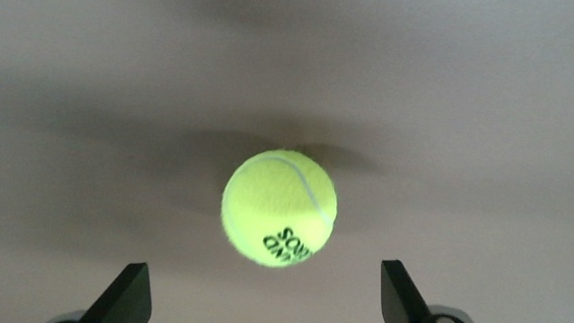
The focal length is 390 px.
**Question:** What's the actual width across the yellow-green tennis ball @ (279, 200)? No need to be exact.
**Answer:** 7 centimeters

